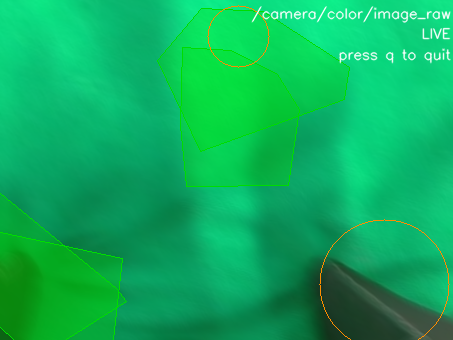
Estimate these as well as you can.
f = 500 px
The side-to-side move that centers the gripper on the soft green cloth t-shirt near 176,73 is 0.1 in right.
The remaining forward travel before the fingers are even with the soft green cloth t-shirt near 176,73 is 1.1 in.
